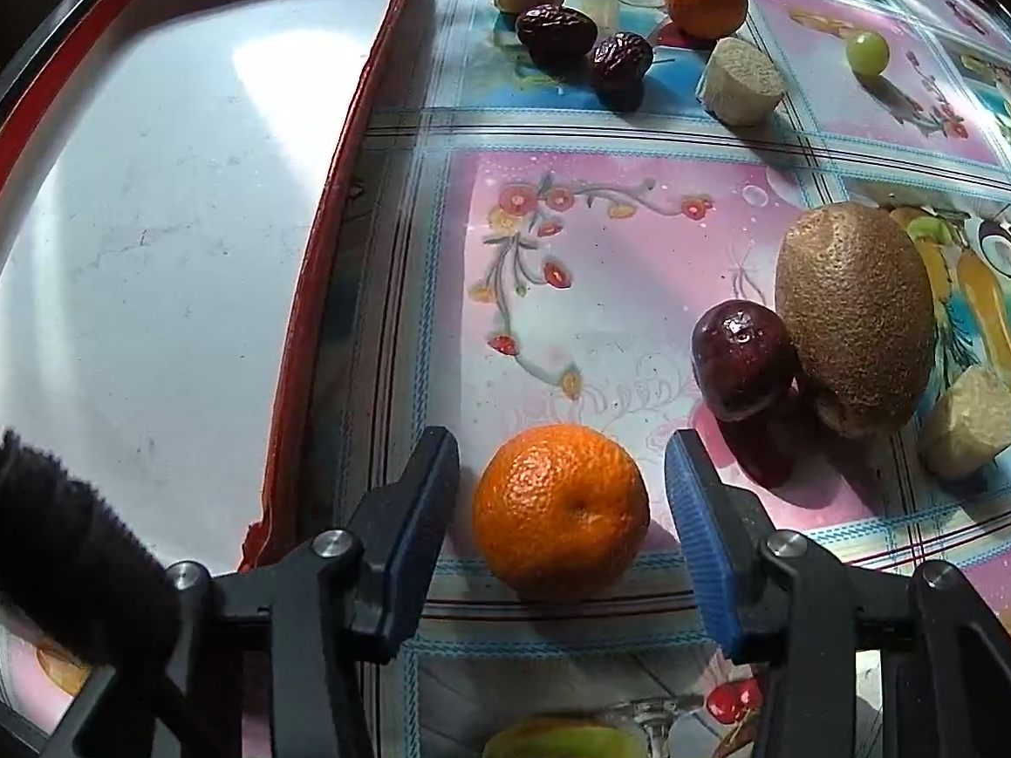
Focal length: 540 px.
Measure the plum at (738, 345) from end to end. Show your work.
Real size ~ 2.8 cm
Edges: (722, 302), (762, 409)
Size in pixels = sqrt((762 - 722)**2 + (409 - 302)**2) = 114 px
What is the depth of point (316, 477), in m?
0.118
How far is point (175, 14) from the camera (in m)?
0.211
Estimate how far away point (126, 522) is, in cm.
10.0
